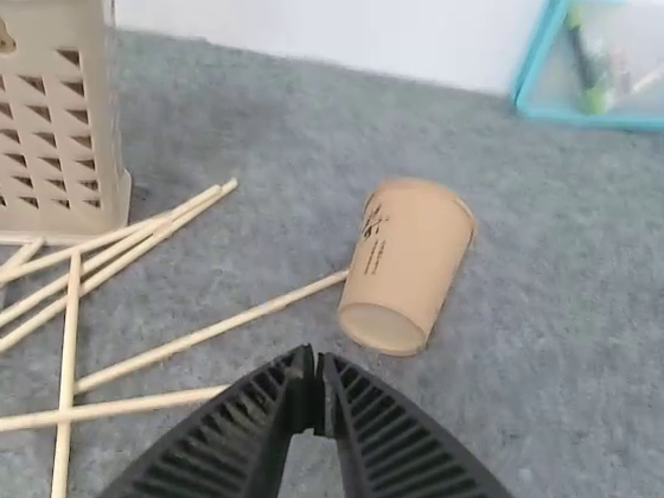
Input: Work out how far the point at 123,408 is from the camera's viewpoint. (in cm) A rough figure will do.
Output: approx. 27 cm
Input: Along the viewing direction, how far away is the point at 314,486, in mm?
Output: approx. 268 mm
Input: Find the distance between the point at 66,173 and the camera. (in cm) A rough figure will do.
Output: approx. 29 cm
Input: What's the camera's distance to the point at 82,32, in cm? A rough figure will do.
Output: approx. 23 cm
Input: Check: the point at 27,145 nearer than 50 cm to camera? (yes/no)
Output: yes
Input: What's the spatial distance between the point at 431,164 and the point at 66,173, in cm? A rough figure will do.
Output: approx. 29 cm
